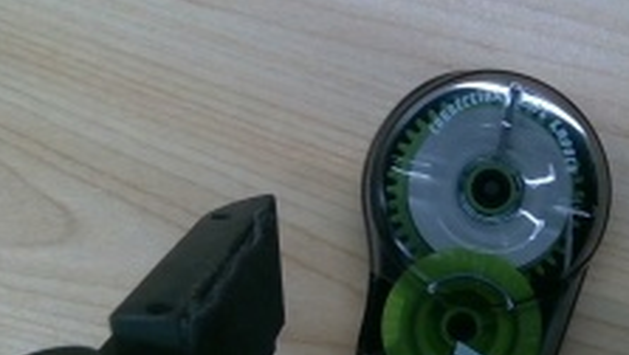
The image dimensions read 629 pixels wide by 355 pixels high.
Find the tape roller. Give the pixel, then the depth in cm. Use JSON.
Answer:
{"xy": [478, 300], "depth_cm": 11.4}

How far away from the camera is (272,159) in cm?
13.9

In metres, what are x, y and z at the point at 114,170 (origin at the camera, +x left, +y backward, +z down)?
(0.042, -0.144, -0.001)

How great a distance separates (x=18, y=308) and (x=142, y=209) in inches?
1.29

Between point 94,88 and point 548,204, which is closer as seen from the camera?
point 548,204

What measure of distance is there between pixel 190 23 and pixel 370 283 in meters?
0.071

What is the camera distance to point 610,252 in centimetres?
12.7

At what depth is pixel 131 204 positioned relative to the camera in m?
0.142

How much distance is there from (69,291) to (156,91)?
4.7cm

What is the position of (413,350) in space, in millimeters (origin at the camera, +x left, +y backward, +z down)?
(-19, -116, 34)

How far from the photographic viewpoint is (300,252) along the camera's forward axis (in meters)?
0.136

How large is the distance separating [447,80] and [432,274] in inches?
1.54

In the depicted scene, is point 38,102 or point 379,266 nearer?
point 379,266

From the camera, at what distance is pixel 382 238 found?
0.120 meters

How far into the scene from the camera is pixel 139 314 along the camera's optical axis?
6.7cm

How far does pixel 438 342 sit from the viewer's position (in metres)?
0.116

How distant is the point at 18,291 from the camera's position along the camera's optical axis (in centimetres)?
14.3
